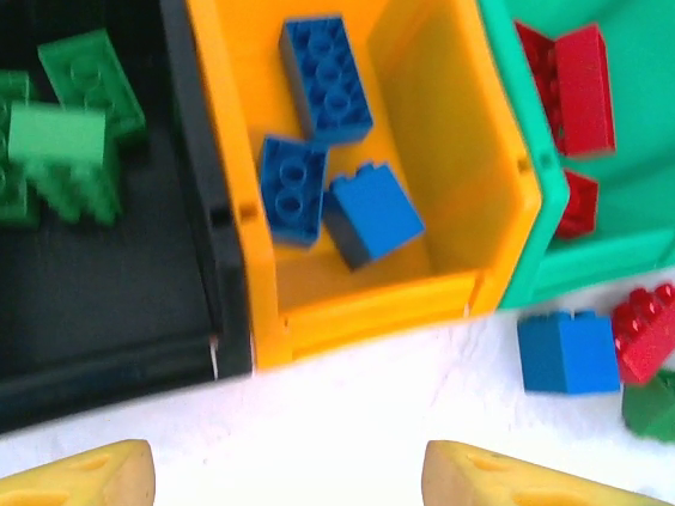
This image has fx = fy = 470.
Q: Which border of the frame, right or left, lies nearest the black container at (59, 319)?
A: left
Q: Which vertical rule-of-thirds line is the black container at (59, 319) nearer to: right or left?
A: left
